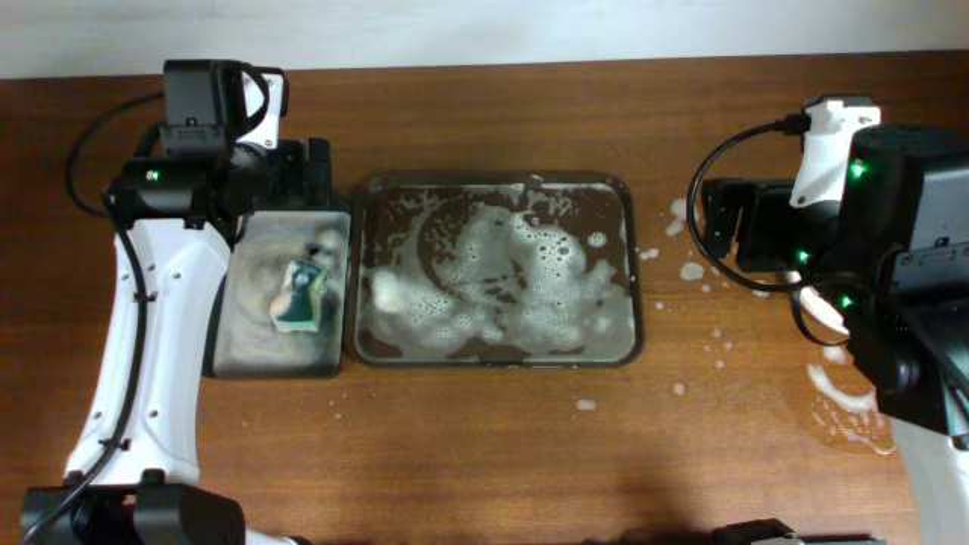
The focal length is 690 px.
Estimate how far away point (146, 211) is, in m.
0.482
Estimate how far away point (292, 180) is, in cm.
67.2
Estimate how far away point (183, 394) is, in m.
0.451
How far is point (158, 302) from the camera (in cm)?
45.3
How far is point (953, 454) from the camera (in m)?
0.357
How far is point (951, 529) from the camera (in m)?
0.373
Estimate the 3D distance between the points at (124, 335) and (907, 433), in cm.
47.3
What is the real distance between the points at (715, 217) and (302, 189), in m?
0.385
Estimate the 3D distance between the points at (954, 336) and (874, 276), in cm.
6.6
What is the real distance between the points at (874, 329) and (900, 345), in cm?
1.7
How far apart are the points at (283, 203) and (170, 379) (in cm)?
27.6
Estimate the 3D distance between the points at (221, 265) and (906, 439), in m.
0.457
